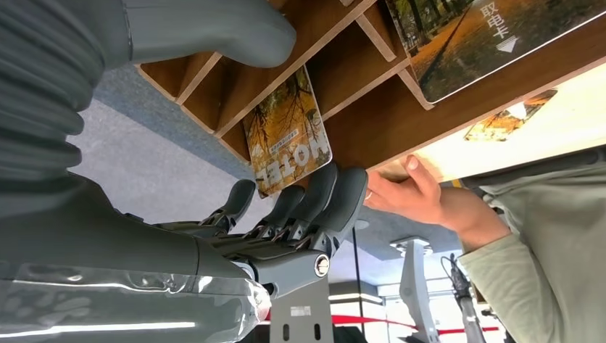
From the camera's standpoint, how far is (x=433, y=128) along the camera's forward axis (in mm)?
134

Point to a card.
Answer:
(288,135)

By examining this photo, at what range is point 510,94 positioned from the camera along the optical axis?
0.361ft

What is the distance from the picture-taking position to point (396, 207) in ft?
1.464

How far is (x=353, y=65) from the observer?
132 millimetres

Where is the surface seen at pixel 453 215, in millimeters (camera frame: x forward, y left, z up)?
(514, -239, -69)

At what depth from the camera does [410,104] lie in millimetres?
147

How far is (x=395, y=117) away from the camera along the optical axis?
0.152 metres

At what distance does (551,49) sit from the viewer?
102mm

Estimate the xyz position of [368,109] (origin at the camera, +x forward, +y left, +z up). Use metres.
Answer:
(0.168, -0.034, 0.032)

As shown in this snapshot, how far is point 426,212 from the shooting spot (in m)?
0.470
